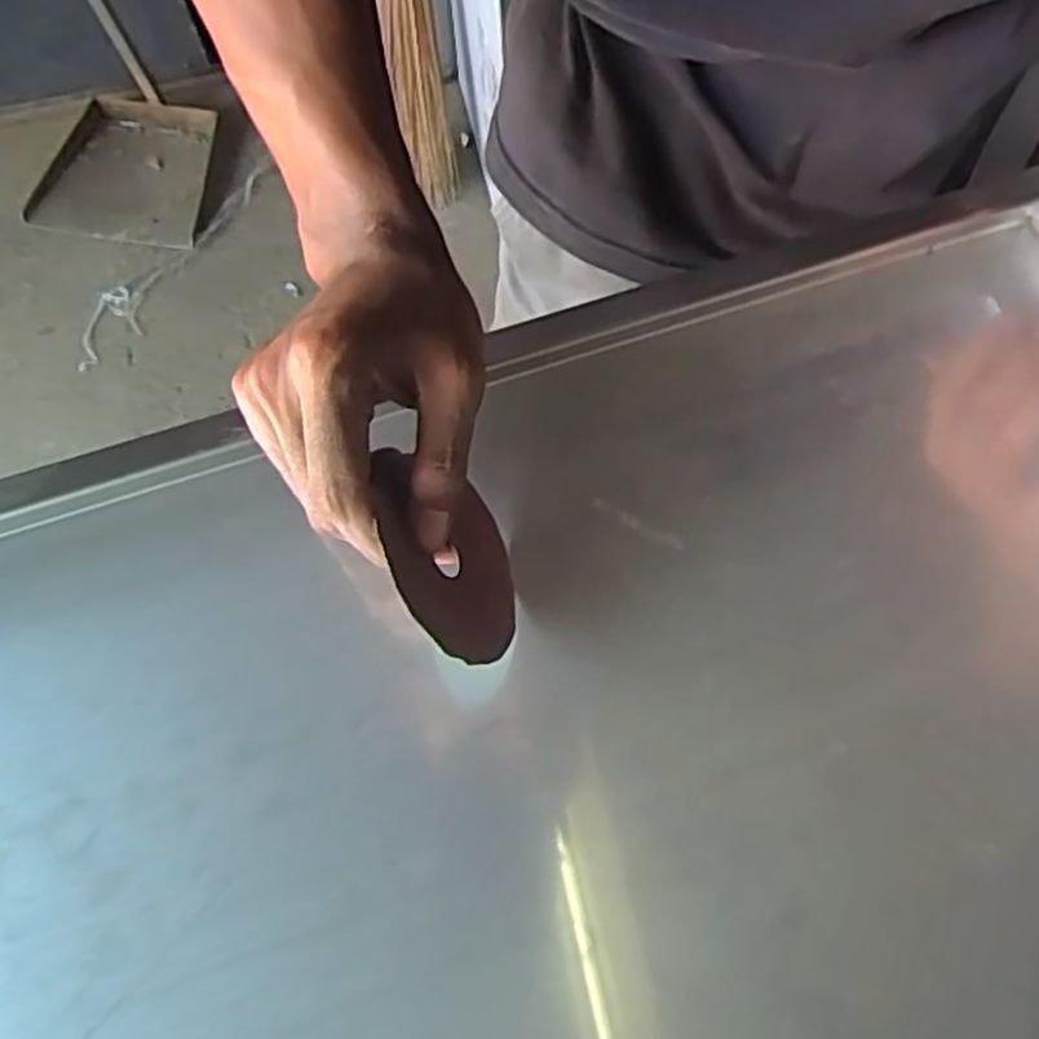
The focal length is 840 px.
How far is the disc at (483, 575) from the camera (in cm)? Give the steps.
Opposite edges: (412, 455), (483, 665)
Real size ≈ 8.3 cm
Size in the image = √((483 - 412)² + (665 - 455)²) = 222 px
Depth = focal length · real size / size in the image = 840 · 8.3 / 222 = 31.4 cm
